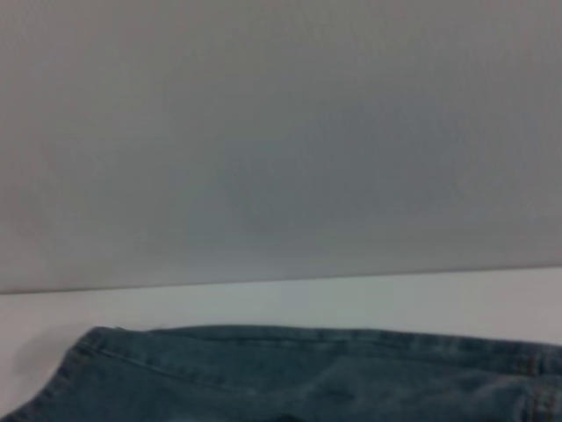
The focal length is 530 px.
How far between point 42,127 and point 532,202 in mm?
345

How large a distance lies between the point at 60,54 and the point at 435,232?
27.2 centimetres

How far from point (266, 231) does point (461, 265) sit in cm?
14.7

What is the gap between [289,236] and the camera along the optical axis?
41.2 cm

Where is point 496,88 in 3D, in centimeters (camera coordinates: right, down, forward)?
(10.8, -6.4, 27.6)

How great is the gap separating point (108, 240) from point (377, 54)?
330mm

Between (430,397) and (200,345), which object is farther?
(200,345)

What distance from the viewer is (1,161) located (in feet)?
1.485

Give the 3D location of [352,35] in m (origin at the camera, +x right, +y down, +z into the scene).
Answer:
(0.034, -0.092, 0.280)

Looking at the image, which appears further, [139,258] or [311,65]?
[139,258]

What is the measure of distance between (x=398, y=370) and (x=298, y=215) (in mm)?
130

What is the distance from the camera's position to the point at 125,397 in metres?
0.423

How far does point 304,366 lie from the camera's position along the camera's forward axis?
0.363 meters

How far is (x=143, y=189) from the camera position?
427 millimetres

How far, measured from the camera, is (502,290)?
342 mm

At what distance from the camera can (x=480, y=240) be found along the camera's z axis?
13.88 inches

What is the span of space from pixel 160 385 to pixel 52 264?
240 mm

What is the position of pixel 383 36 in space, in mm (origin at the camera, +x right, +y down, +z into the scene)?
(49, -90, 275)

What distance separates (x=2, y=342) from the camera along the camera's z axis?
1.970 feet

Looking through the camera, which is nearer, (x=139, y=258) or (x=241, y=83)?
(x=241, y=83)

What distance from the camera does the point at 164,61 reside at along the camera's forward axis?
0.325m
